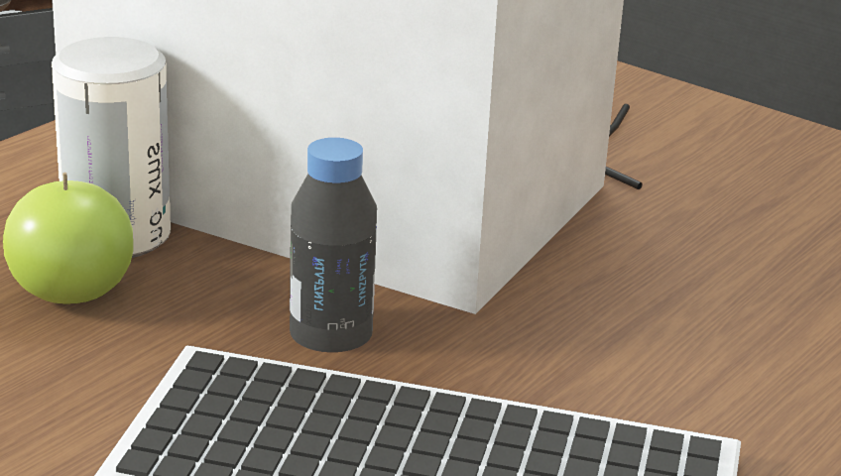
Input: please estimate depth for pixel (567, 207)
(Unit: inches) No need to be exact. Digits only.
Output: 43
Input: please estimate depth for the bottle at (332, 250)
(Unit: inches) No need to be exact. Digits only.
Output: 36
Input: please estimate depth for pixel (85, 235)
(Unit: inches) No need to be exact. Digits only.
Output: 37
Input: please estimate depth for the can at (117, 128)
(Unit: inches) No need to be exact. Digits only.
Output: 39
Input: please estimate depth for pixel (101, 457)
(Unit: inches) No need to be exact. Digits only.
Output: 33
Input: please estimate depth for pixel (77, 225)
(Unit: inches) No need to be exact. Digits only.
Output: 37
Input: Guess how far pixel (399, 81) is from the lens. (Unit: inches) No need to be exact. Digits only.
Output: 37
